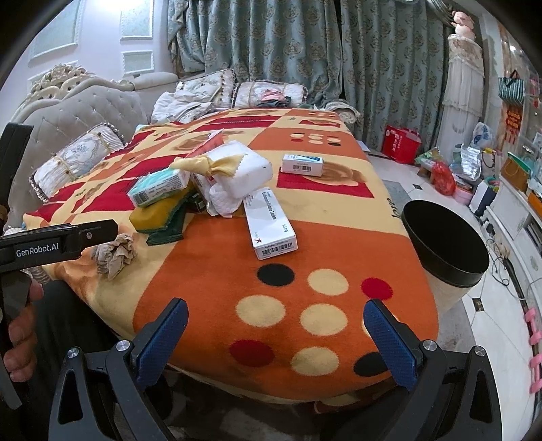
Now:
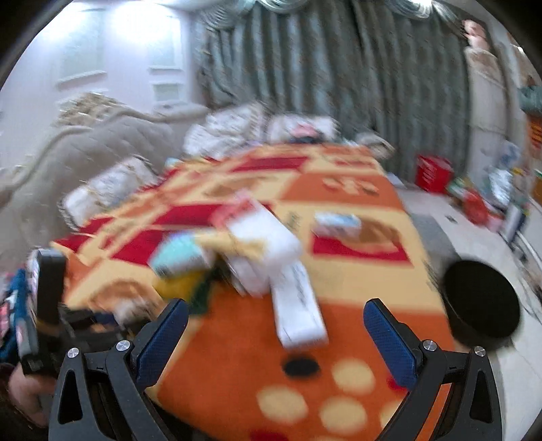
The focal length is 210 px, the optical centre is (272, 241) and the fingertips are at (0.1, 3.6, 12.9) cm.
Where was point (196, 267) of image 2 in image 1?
[173, 188]
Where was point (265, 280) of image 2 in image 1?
[236, 197]
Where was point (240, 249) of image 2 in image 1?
[214, 167]
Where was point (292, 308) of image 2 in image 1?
[263, 221]
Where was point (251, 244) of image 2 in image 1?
[225, 159]
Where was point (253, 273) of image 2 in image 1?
[225, 193]
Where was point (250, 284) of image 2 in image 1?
[221, 204]
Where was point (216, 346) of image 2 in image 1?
[191, 263]
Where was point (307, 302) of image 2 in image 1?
[277, 217]
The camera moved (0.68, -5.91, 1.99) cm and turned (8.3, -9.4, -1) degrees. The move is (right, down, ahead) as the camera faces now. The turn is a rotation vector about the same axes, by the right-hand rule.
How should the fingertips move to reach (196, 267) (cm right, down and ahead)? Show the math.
In image 1: (173, 188)
Lens distortion: too large to triangulate
Estimated depth: about 22.5 cm
Right of the camera: about -8.5 cm
Down from the camera: about 3.0 cm
Offset = (right, down, depth) - fingertips = (-8.5, 3.0, 22.5) - (0.1, 3.6, 12.9) = (-8.6, -0.6, 9.6) cm
Would closing now pinch that exact spot? no
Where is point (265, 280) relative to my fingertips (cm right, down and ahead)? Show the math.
In image 1: (236, 197)
Lens distortion: small
Corrected for the turn = (236, 197) rotated by (-8.3, 9.4, 1) degrees = (272, 228)
Disparity in y = 228 - 280 = -52 px
Pixels from centre = 228 - 241 = -13 px
Depth = (focal length * move down - pixels from centre * move ahead) / disparity = (210 * (-5.91) - (-13) * 1.99) / (-52) = (-1241.1 - (-25.87)) / (-52) = -1215.23 / (-52) = 23.4 cm
Right of the camera = (x - centre x) * depth / focal length = (265 - 272) * 23.4 / 210 = -0.8 cm
Down from the camera = (y - centre y) * depth / focal length = (280 - 241) * 23.4 / 210 = 4.3 cm
Offset = (right, down, depth) - fingertips = (-0.8, 4.3, 23.4) - (0.1, 3.6, 12.9) = (-0.9, 0.7, 10.5) cm
Would closing now pinch that exact spot? no
